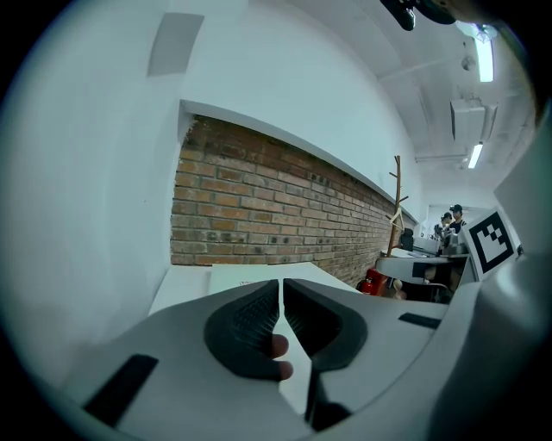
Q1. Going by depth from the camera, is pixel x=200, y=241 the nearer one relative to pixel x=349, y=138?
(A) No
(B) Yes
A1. (B) Yes

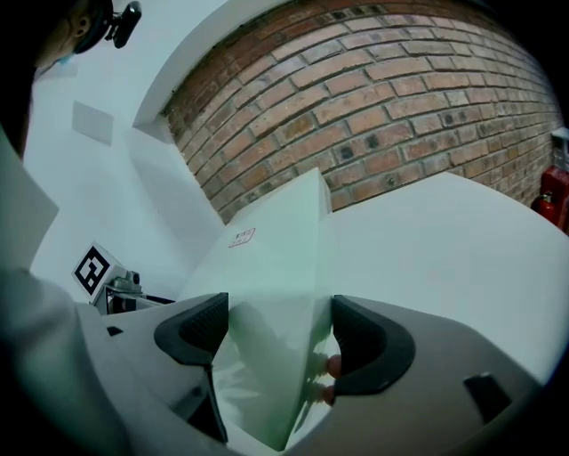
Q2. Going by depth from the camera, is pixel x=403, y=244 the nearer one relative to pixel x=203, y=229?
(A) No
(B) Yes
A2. (B) Yes

